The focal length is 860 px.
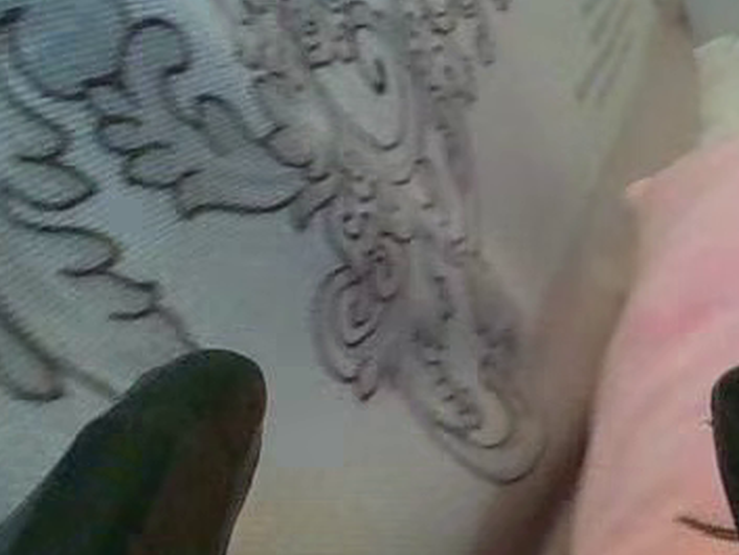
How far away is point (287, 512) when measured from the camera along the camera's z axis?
0.535ft

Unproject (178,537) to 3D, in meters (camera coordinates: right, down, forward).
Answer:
(-0.017, 0.023, 0.075)

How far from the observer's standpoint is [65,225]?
13.3cm

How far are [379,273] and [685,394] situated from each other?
0.080 meters

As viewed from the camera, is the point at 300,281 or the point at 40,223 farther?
the point at 300,281

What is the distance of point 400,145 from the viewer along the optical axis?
0.829 feet

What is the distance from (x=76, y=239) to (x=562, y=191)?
1.052ft

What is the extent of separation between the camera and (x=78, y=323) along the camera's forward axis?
131 millimetres

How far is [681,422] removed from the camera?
189mm

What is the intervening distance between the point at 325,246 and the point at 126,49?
64 millimetres

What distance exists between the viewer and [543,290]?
35.9 centimetres

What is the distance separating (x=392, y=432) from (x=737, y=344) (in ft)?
0.279

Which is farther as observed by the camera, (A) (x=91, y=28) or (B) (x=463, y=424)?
(B) (x=463, y=424)

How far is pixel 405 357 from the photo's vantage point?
22.0 cm

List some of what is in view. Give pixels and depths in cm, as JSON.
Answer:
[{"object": "patterned grey wall", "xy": [162, 112], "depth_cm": 15.7}]

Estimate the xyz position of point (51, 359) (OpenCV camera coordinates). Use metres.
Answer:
(-0.046, 0.012, 0.126)

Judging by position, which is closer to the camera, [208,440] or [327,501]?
[208,440]

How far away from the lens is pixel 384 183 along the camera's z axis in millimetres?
234
